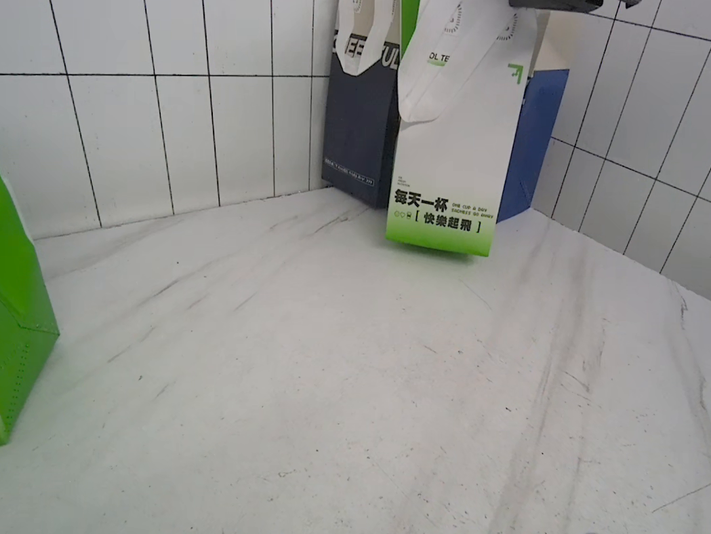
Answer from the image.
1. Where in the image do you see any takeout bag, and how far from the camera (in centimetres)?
(449, 157), 50 cm
